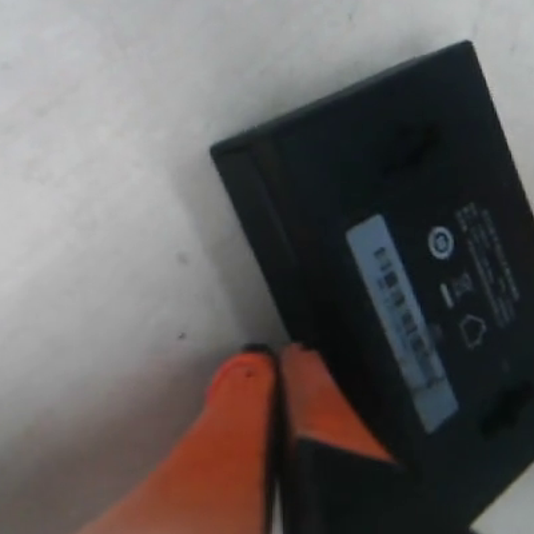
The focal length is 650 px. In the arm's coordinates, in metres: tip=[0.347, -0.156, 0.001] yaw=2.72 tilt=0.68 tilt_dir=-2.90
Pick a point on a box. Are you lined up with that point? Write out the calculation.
Box: pixel (409, 234)
Spot straight below the gripper: (249, 381)
Error right in the picture ≈ 0.019 m
Error up in the picture ≈ 0.028 m
Picture right, in the arm's axes = (cos(yaw), sin(yaw)) = (cos(2.72), sin(2.72)) = (-0.912, 0.409)
Picture up, in the arm's axes = (-sin(yaw), cos(yaw)) = (-0.409, -0.912)
Move = error right × picture right + error up × picture up = 0.019 × (-0.912, 0.409) + 0.028 × (-0.409, -0.912) = (-0.029, -0.018) m
New position = tip + move = (0.347, -0.156) + (-0.029, -0.018) = (0.318, -0.174) m
Length of the move = √((-0.029)² + (-0.018)²) = 0.034 m
Lined up (within 0.02 m)? 0.034 ≥ 0.02, so no
